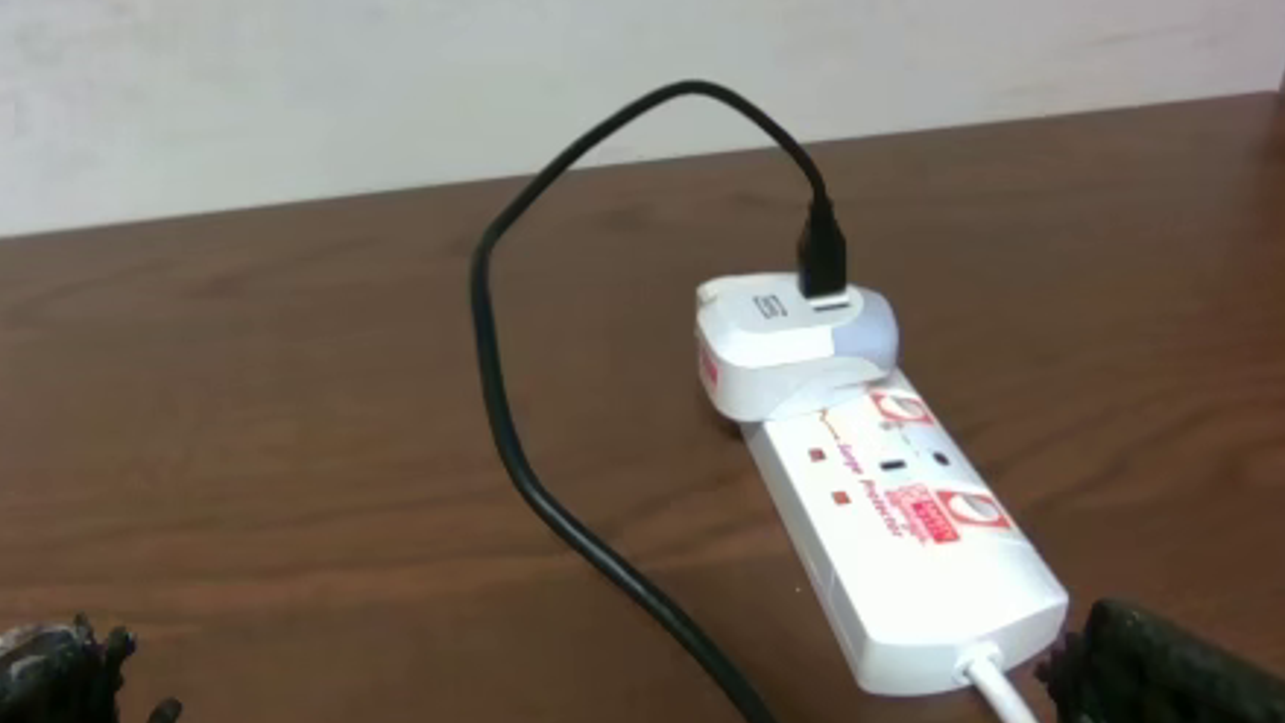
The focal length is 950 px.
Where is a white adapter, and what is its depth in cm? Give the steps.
Pixel: (794, 352)
Endpoints: (701, 351), (897, 336)
Span in pixels = √((897 - 701)² + (351 - 336)²) = 197 px
True span ≈ 6.9 cm
Distance from the camera = focal length · true span / span in pixels = 950 · 6.9 / 197 = 33.3 cm
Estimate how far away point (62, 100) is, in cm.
55.4
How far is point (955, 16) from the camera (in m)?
0.590
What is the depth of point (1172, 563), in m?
0.298
